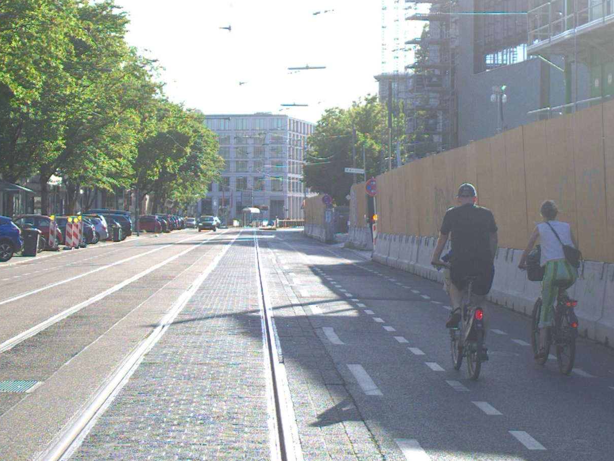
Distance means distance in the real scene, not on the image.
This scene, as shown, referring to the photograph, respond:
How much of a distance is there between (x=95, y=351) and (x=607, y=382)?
17.8 ft

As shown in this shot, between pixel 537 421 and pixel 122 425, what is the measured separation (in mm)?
3164

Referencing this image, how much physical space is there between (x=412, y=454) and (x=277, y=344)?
876 centimetres

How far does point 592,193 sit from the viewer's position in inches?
940

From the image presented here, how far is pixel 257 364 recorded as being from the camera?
56.0 ft

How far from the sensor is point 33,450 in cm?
1093

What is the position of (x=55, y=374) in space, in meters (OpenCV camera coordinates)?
(-2.34, 1.33, 16.12)

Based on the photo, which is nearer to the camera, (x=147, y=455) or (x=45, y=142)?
(x=147, y=455)

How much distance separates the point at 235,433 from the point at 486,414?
7.91 feet

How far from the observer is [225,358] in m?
17.9

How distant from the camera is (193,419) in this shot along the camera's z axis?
12.6m

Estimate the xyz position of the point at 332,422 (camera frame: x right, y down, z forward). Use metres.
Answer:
(0.19, 1.40, 12.72)

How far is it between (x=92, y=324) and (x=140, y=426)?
10.9m

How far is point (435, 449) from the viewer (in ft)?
37.3

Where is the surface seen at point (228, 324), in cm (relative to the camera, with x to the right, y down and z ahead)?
(-106, 126, 2349)

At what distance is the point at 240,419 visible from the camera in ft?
41.8

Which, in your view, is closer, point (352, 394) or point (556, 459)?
point (556, 459)

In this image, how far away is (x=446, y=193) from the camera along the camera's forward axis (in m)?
43.2

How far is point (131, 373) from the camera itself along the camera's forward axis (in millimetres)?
16264

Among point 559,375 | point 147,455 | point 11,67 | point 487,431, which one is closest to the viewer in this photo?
point 147,455

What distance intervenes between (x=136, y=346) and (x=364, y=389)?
15.9ft

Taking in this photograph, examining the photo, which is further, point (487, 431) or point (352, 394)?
point (352, 394)

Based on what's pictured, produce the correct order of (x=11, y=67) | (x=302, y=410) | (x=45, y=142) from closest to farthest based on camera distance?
1. (x=302, y=410)
2. (x=11, y=67)
3. (x=45, y=142)
